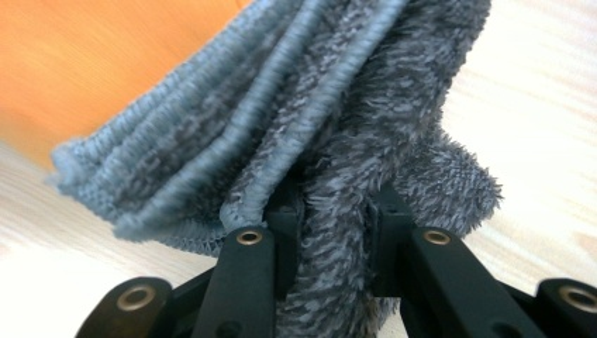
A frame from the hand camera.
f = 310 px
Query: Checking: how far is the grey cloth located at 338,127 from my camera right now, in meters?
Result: 0.089 meters.
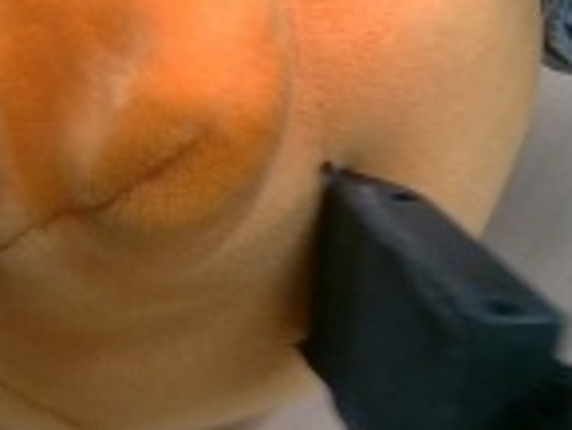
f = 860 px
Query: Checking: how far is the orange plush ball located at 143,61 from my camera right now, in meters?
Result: 0.085 meters.
